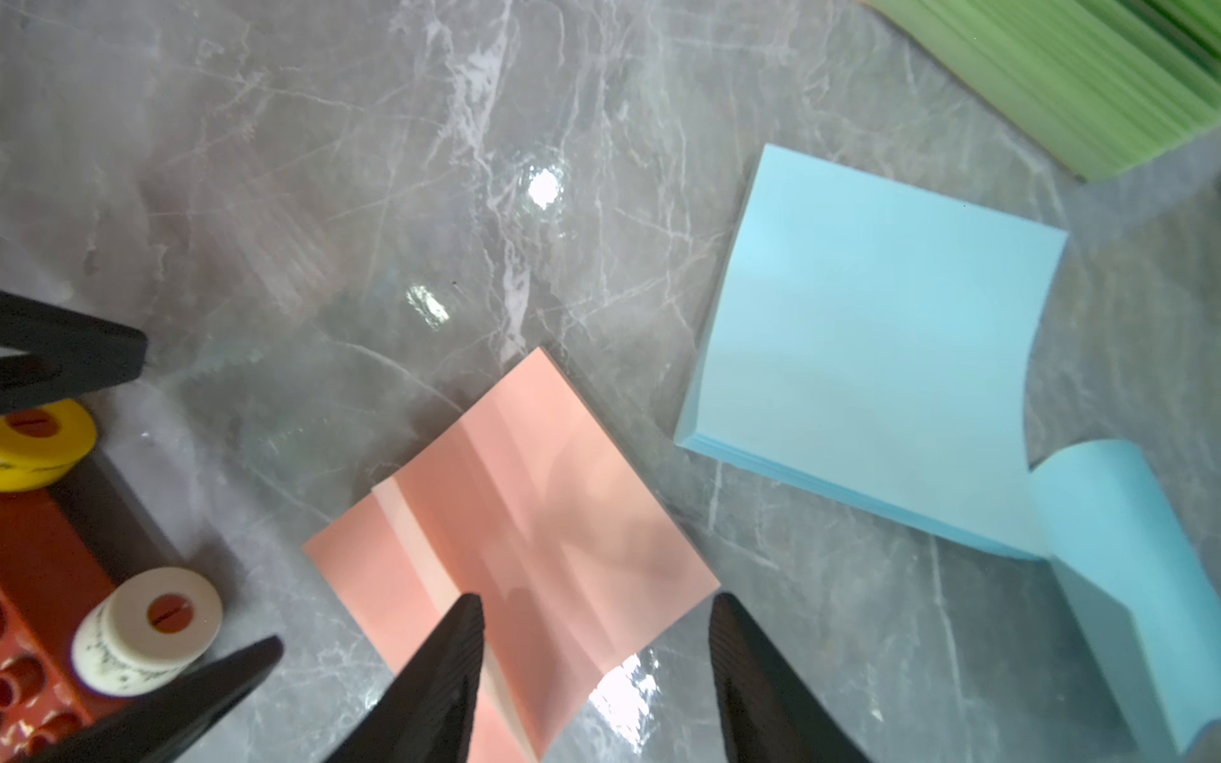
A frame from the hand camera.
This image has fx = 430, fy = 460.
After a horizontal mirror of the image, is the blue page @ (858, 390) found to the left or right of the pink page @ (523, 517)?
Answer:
left
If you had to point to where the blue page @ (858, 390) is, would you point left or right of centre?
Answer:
right
